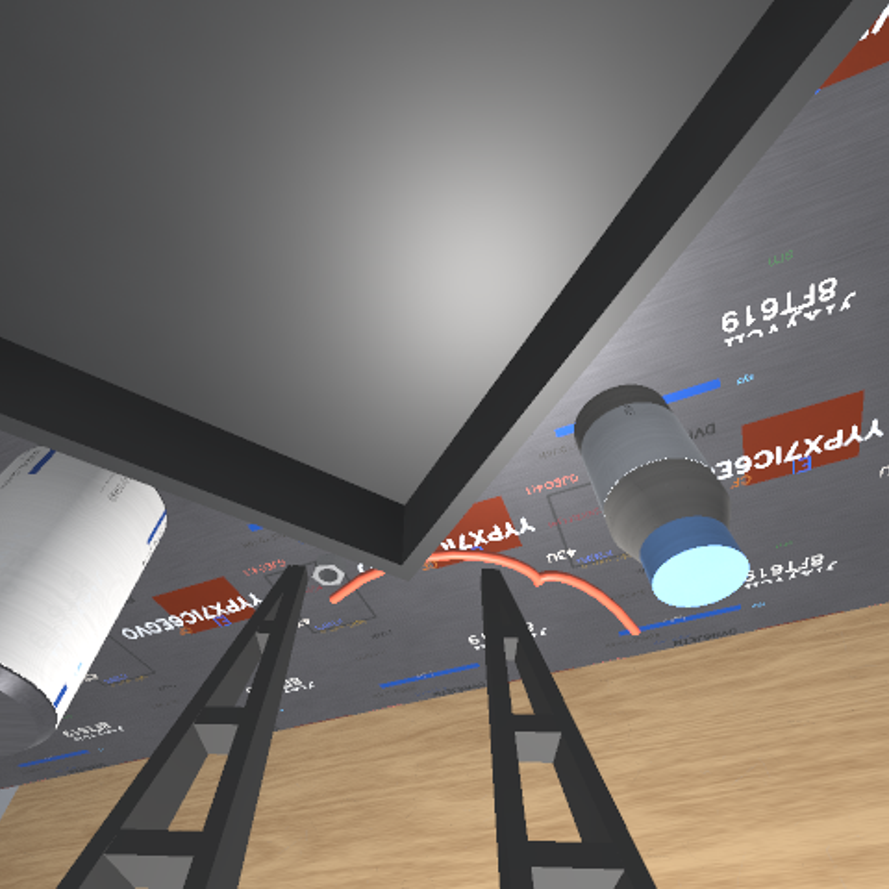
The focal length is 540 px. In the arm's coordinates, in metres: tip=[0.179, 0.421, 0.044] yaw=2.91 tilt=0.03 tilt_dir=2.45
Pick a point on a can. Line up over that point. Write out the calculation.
Can: pixel (0, 612)
Going straight down, the gripper lands at: (407, 355)
Error right in the picture ≈ -0.137 m
Error up in the picture ≈ -0.052 m
Picture right, in the arm's axes = (cos(yaw), sin(yaw)) = (cos(2.91), sin(2.91)) = (-0.973, 0.230)
Picture up, in the arm's axes = (-sin(yaw), cos(yaw)) = (-0.230, -0.973)
Move = error right * picture right + error up * picture up = -0.137 * (-0.973, 0.230) + (-0.052) * (-0.230, -0.973) = (0.145, 0.019) m
New position = tip + move = (0.179, 0.421) + (0.145, 0.019) = (0.324, 0.440) m
Length of the move = sqrt(0.145^2 + 0.019^2) = 0.146 m
Lined up before moving (within 0.02 m)? 0.146 >= 0.02, so no
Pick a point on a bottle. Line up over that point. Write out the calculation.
Bottle: pixel (660, 495)
Going straight down, the gripper lands at: (407, 355)
Error right in the picture ≈ 0.087 m
Error up in the picture ≈ -0.021 m
Picture right, in the arm's axes = (cos(yaw), sin(yaw)) = (cos(2.91), sin(2.91)) = (-0.973, 0.230)
Picture up, in the arm's axes = (-sin(yaw), cos(yaw)) = (-0.230, -0.973)
Move = error right * picture right + error up * picture up = 0.087 * (-0.973, 0.230) + (-0.021) * (-0.230, -0.973) = (-0.080, 0.040) m
New position = tip + move = (0.179, 0.421) + (-0.080, 0.040) = (0.099, 0.461) m
Length of the move = sqrt((-0.080)^2 + 0.040^2) = 0.089 m
Lined up before moving (within 0.02 m)? 0.089 >= 0.02, so no
